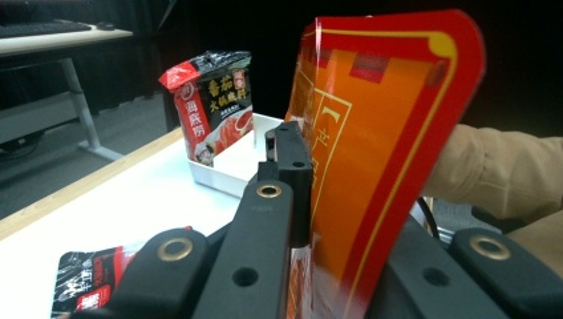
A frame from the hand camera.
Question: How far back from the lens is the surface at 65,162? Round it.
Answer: Along the camera's viewing axis, the surface at 65,162 is 1.7 metres out.

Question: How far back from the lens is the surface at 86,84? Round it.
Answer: Along the camera's viewing axis, the surface at 86,84 is 2.0 metres out.

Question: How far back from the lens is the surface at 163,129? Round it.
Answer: Along the camera's viewing axis, the surface at 163,129 is 2.0 metres out.

